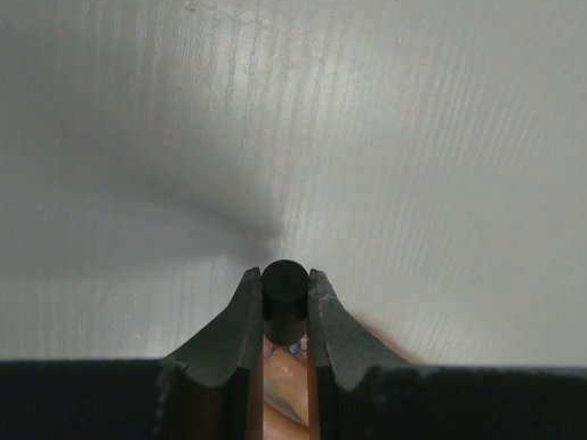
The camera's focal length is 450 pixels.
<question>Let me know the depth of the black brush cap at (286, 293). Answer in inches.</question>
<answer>5.1 inches</answer>
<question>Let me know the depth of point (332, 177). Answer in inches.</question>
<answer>6.3 inches</answer>
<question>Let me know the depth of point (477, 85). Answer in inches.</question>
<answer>6.4 inches</answer>
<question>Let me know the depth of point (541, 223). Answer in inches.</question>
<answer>8.0 inches</answer>
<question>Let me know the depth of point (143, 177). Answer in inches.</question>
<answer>5.5 inches</answer>
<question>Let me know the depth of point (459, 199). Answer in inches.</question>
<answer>7.2 inches</answer>
